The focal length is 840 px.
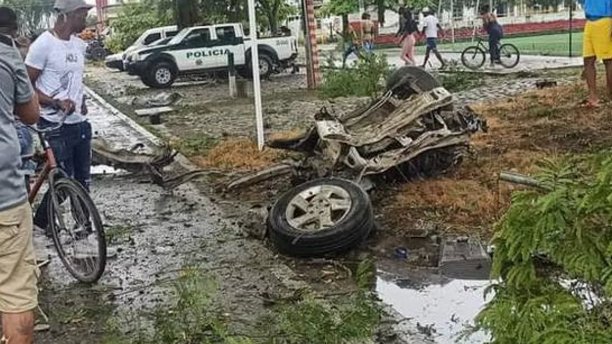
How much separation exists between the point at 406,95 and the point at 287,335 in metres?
5.02

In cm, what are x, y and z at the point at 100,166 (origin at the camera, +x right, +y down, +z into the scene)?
(-265, -8, 1080)

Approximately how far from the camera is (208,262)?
6.31 m

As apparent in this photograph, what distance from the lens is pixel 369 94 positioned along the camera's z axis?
16143mm

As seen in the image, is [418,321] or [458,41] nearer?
[418,321]

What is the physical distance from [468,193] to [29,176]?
3.65 meters

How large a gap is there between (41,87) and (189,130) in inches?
319

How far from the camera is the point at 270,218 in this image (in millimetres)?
6462

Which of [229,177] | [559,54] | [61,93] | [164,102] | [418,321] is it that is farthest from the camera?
[559,54]

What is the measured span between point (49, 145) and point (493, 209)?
3525 mm

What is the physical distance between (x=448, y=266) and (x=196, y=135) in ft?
27.0

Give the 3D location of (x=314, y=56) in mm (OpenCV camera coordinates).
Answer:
(214, -2902, 20945)

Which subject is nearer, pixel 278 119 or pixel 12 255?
pixel 12 255

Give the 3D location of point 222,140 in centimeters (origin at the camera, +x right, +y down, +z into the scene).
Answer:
(-123, -47, 1240)

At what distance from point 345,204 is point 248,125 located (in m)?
8.11

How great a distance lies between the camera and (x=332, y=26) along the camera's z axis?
66.6m

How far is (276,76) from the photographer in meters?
27.6

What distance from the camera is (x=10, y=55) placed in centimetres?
357

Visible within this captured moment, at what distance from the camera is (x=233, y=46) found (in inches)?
1053

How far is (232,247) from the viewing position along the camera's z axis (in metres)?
6.67

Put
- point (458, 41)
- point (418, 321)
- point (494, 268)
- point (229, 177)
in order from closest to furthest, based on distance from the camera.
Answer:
1. point (494, 268)
2. point (418, 321)
3. point (229, 177)
4. point (458, 41)

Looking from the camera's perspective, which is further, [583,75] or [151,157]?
[583,75]

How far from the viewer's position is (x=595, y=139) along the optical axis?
9.08 metres
